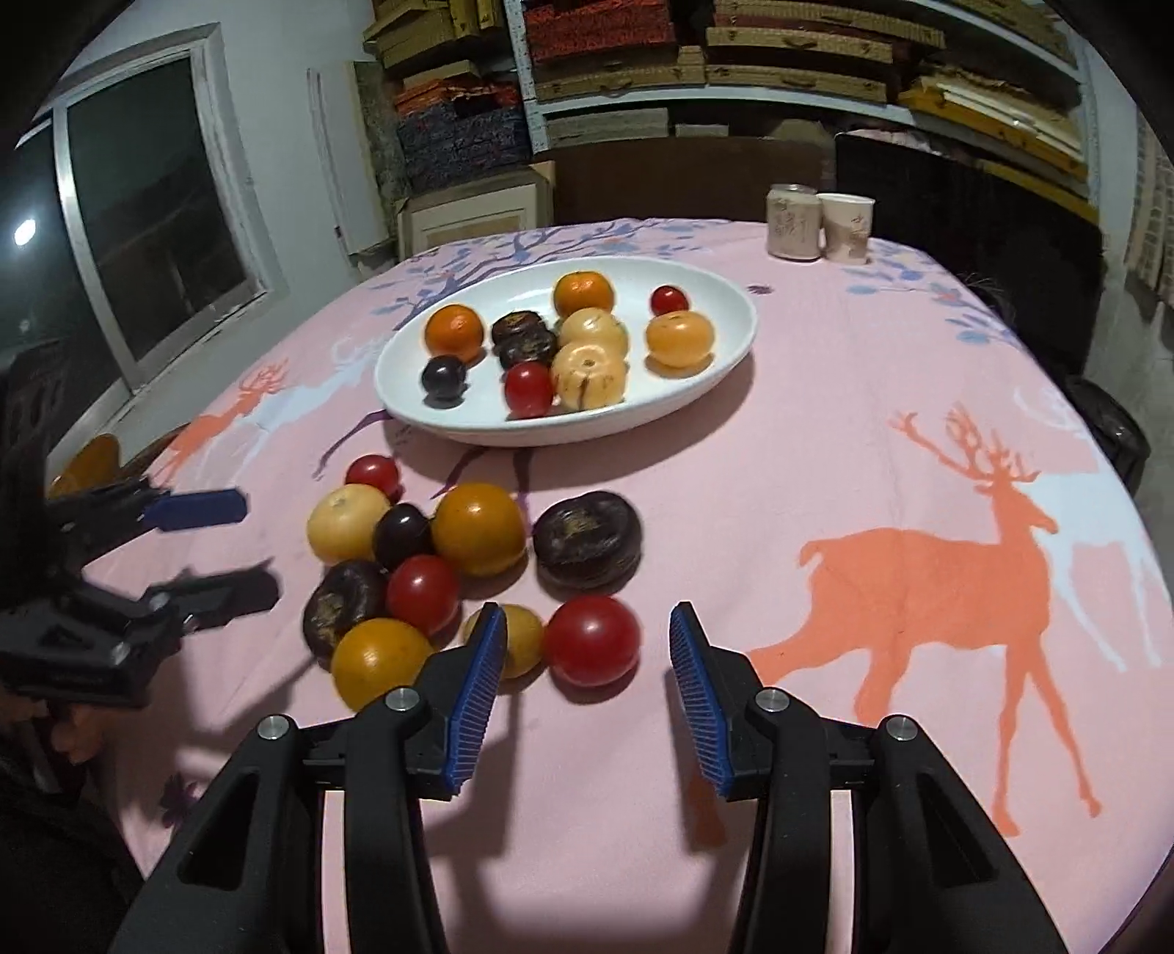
Question: If a marble started at the white plate at (405, 359) and rolled straight toward the left edge of the photo, would it cross the photo's centre line?
Answer: No.

Question: If a vertical crop line were drawn between the orange fruit at (376, 657) and the dark fruit at (588, 538), which side, right or left, should you keep to retain the dark fruit at (588, 538)?
Answer: Right.

Question: Suppose the orange fruit at (376, 657) is dragged straight away from the dark fruit at (588, 538). Which way does it move in the camera's view, left or right?
Answer: Left.

